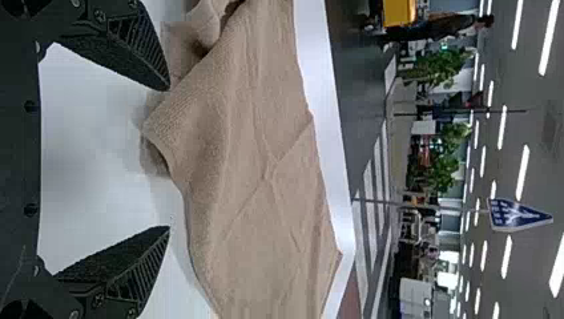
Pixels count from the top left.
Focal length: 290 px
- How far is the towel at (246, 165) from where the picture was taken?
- 1.2 feet.
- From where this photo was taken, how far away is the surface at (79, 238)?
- 0.7 feet.
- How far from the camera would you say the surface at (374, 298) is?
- 18.9 feet.
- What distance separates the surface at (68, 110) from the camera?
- 0.6 feet.
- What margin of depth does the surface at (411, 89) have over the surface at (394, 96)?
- 4.8 feet.
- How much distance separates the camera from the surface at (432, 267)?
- 26.1 feet.
